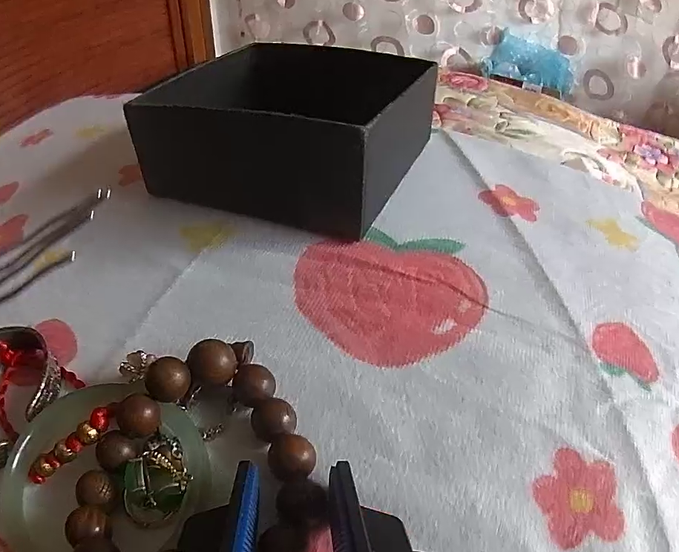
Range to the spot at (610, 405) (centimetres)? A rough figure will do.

15cm

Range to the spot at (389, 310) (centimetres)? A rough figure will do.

18cm

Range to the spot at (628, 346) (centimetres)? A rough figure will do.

17cm

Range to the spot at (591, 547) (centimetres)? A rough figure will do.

11cm

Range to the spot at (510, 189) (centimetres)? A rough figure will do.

25cm

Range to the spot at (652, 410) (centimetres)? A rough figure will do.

14cm

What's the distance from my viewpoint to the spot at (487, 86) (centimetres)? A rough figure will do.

121cm

